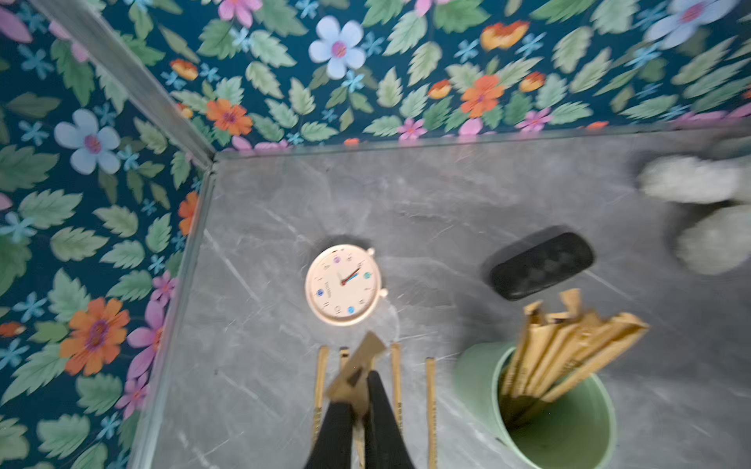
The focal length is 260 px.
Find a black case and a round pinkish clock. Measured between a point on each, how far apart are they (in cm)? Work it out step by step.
Black case: at (540, 266), depth ≈ 40.5 cm
Round pinkish clock: at (345, 284), depth ≈ 43.3 cm
Gap in the image plane ≈ 30.6 cm
Depth gap = 43.3 - 40.5 = 2.8 cm
Straight-line distance = sqrt(gap in the image plane^2 + depth gap^2) = sqrt(30.6^2 + 2.8^2) = 30.7 cm
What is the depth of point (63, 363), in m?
0.364
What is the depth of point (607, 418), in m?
0.238
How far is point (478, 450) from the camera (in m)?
0.362
